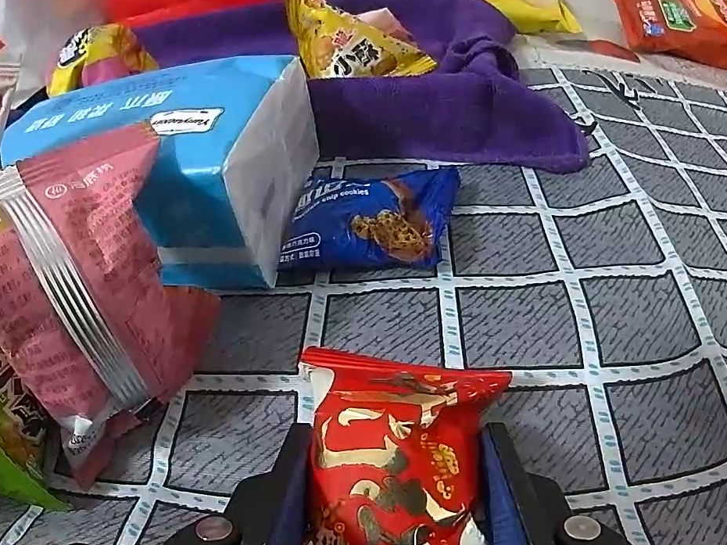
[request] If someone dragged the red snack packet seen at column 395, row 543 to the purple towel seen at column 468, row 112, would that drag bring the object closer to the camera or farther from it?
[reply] farther
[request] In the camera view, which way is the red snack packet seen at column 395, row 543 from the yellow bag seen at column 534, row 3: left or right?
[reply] left
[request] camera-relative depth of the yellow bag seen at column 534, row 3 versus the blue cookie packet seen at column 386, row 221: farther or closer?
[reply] farther
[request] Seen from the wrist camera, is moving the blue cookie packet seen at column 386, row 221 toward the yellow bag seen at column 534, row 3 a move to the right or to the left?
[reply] right
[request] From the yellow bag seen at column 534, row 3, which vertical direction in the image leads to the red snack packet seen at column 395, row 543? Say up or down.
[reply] down
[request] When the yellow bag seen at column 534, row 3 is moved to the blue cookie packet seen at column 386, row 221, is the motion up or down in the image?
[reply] down
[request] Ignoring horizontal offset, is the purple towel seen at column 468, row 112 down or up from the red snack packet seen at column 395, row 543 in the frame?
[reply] up
